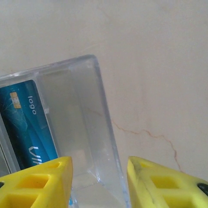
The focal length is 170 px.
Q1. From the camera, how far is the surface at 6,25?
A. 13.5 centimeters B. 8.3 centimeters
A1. A

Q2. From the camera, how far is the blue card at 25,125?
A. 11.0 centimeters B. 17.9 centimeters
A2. A

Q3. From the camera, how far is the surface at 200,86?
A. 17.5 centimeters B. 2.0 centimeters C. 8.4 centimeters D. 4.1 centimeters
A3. A

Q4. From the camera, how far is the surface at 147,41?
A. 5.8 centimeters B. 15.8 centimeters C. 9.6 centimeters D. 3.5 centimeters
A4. B

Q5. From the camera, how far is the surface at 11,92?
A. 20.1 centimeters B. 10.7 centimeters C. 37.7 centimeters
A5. B

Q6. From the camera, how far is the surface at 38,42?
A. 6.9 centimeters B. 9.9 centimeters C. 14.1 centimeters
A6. C

